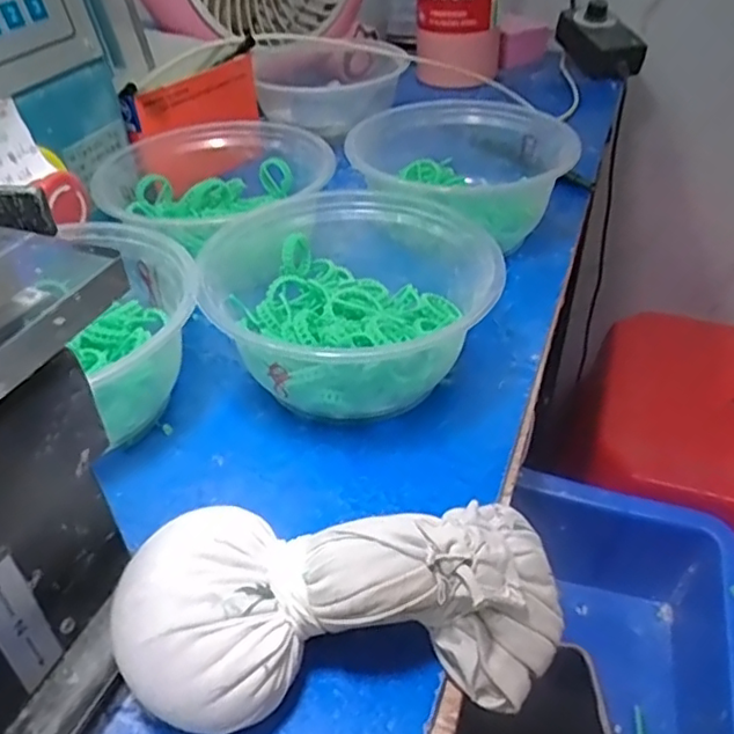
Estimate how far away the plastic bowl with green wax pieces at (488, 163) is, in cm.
43.2
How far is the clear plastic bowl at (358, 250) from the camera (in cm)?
33.0
